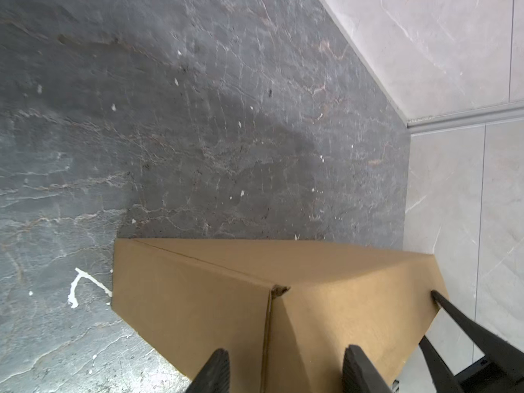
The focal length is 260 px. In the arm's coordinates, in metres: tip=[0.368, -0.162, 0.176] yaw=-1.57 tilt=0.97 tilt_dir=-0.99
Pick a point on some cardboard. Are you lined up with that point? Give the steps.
Cardboard: at (280, 302)
Spot straight below the gripper: (286, 365)
Error right in the image ~ -0.007 m
Error up in the image ~ 0.024 m
Image right, in the arm's axes = (cos(yaw), sin(yaw)) = (cos(-1.57), sin(-1.57)) = (0.001, -1.000)
Image up, in the arm's axes = (-sin(yaw), cos(yaw)) = (1.000, 0.001)
Move = error right * image right + error up * image up = -0.007 * (0.001, -1.000) + 0.024 * (1.000, 0.001) = (0.024, 0.007) m
Goal = tip + move = (0.368, -0.162) + (0.024, 0.007) = (0.392, -0.155) m
Length of the move = sqrt(0.024**2 + 0.007**2) = 0.025 m
Lined up (within 0.02 m)? 0.025 >= 0.02, so no
